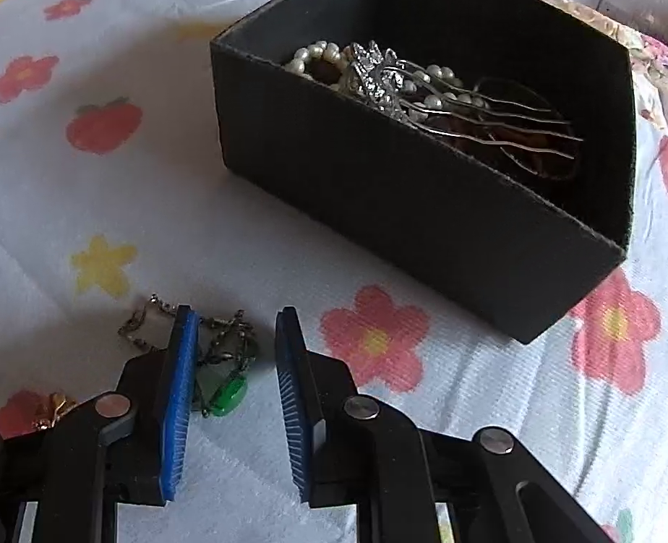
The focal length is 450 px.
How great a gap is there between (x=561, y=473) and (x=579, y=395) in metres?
0.027

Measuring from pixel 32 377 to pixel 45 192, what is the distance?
7.7cm

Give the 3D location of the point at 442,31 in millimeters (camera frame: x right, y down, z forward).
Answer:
(57, -110, 187)

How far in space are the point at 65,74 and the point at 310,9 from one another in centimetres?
13.6

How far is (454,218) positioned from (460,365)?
4.9 centimetres

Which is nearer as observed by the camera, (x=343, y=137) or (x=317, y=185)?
(x=343, y=137)

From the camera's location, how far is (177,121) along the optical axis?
0.172m

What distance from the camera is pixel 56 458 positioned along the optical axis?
59 millimetres

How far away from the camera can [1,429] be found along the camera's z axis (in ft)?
0.338

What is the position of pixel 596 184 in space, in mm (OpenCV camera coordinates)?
(94, -26, 134)

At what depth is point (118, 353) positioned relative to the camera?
0.402 feet

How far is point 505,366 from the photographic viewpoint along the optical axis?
0.137 metres

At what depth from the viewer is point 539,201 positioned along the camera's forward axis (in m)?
0.095

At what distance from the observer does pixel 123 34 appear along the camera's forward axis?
0.204 meters

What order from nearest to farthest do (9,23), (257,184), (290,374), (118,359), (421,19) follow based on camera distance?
(290,374), (118,359), (257,184), (421,19), (9,23)

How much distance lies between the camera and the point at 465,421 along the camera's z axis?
127 mm

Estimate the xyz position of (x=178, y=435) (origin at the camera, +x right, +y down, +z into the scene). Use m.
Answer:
(-0.030, 0.034, 0.083)

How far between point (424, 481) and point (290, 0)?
0.146m

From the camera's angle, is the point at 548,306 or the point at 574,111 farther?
the point at 574,111

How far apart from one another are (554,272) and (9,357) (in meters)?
0.163

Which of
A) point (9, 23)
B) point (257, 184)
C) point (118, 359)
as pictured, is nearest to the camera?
point (118, 359)

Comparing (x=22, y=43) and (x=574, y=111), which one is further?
(x=22, y=43)

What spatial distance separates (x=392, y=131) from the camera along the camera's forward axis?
4.07 inches
